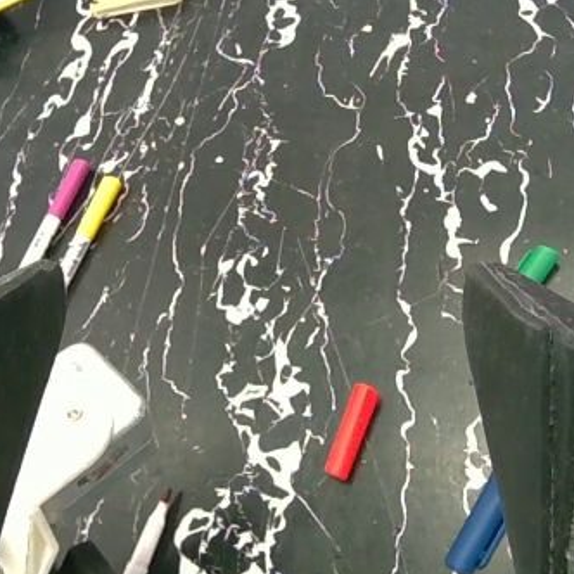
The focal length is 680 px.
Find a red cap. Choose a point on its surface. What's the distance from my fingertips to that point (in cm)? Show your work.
Where the fingertips would meet: at (261, 275), depth ≈ 14.9 cm
Red cap: at (363, 398), depth ≈ 30.8 cm
Ahead = object depth - fingertip depth = 30.8 - 14.9 = 15.9 cm
Right of the fingertips ≈ 3.8 cm
Down from the fingertips ≈ 7.4 cm
Total distance = sqrt(ahead^2 + right^2 + down^2) = sqrt(15.9^2 + 3.8^2 + 7.4^2) = 17.9 cm
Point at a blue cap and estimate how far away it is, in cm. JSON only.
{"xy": [476, 545], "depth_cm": 26.8}
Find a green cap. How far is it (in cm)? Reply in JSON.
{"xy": [542, 261], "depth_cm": 31.3}
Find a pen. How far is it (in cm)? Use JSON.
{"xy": [76, 175], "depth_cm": 44.5}
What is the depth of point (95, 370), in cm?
21.3
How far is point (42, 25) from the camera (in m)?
0.556
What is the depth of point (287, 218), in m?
0.384
